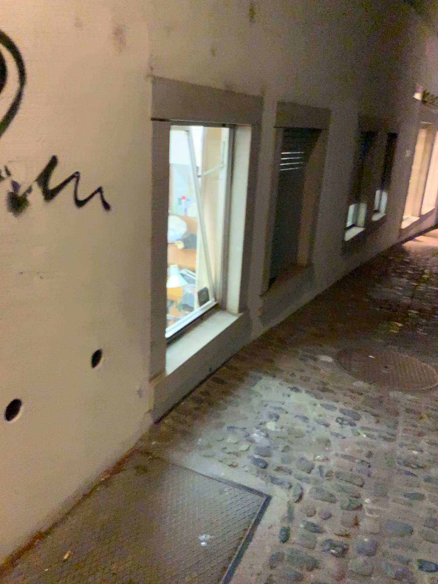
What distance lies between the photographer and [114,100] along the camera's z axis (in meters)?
1.69

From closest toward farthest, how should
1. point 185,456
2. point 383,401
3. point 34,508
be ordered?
1. point 34,508
2. point 185,456
3. point 383,401

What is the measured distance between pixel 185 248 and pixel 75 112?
1.71 meters

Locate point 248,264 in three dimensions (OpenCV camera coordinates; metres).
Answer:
(0.21, -0.14, 3.31)

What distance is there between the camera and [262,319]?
3.69 meters

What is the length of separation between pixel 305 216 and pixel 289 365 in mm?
1646

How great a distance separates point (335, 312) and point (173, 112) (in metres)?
2.84

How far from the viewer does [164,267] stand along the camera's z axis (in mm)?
2256

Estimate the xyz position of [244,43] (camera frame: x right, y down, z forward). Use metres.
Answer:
(0.14, -1.29, 2.59)

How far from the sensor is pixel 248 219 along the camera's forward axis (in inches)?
125

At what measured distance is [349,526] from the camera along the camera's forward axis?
6.05 ft

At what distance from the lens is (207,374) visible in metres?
2.94

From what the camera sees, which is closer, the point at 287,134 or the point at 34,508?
the point at 34,508

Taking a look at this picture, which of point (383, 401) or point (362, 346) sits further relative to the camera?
point (362, 346)

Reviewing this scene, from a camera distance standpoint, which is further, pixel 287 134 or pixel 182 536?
pixel 287 134

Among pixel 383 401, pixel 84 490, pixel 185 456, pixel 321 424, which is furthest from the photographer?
pixel 383 401

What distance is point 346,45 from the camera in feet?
14.3

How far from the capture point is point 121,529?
169cm

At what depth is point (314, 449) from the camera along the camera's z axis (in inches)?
91.6

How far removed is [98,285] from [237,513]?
3.29 ft

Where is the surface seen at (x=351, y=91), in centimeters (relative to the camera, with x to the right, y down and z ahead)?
(128, -187, 468)

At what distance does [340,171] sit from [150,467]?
360 centimetres

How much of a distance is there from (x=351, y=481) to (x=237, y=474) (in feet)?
1.64
